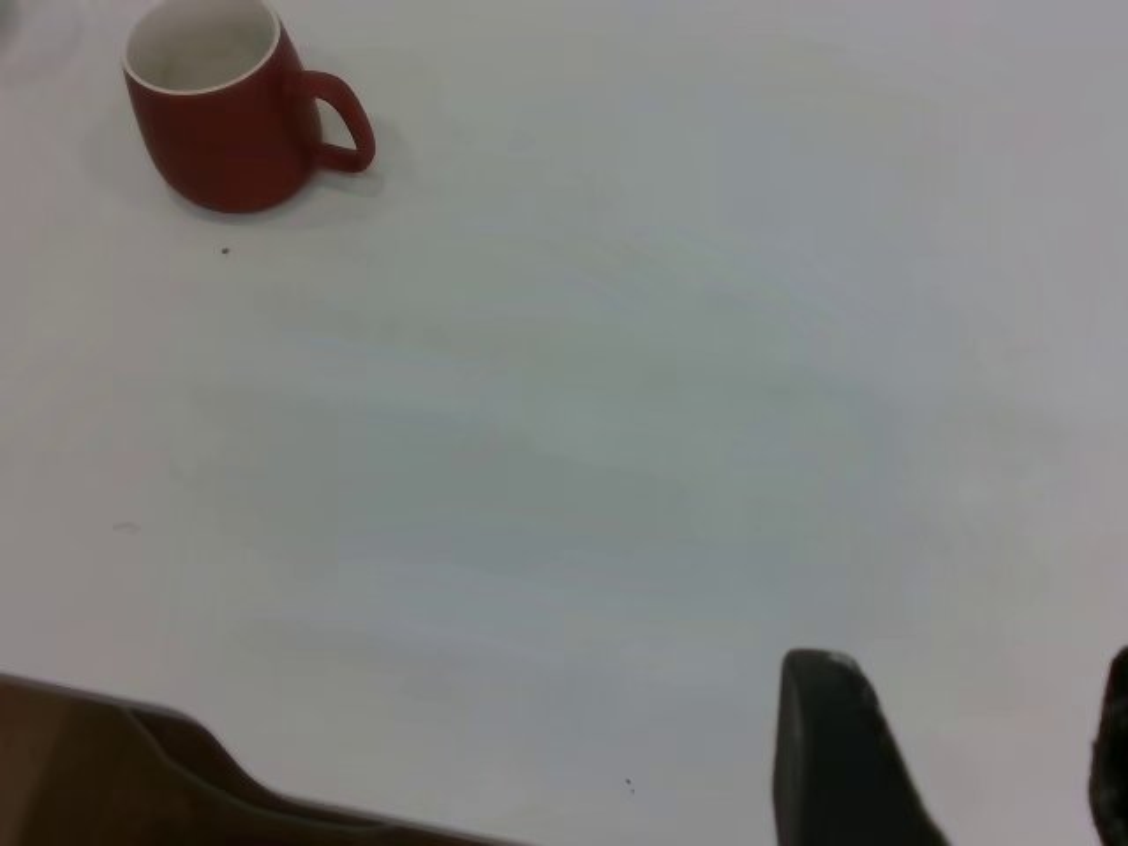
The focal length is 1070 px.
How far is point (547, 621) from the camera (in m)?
0.48
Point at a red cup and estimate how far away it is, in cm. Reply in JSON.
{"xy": [221, 87], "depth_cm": 52.3}
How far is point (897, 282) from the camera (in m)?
0.56
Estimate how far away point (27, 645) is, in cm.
48.0
